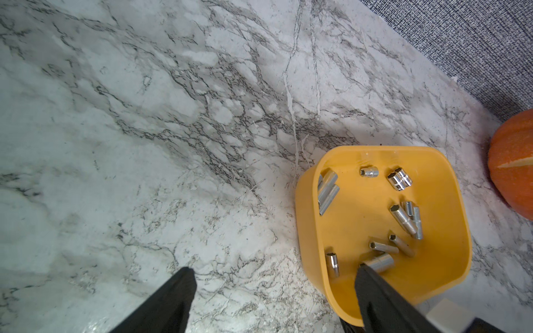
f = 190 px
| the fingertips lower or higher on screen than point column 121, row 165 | lower |
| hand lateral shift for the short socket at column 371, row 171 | 14 centimetres right |
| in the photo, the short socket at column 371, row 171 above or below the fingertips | above |
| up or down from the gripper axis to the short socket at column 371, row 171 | down |
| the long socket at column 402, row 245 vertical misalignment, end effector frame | 13 centimetres down |
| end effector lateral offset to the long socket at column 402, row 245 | 19 centimetres right |
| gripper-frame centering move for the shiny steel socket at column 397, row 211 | 19 centimetres right, 9 centimetres down |
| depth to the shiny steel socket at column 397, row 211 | 28 centimetres |
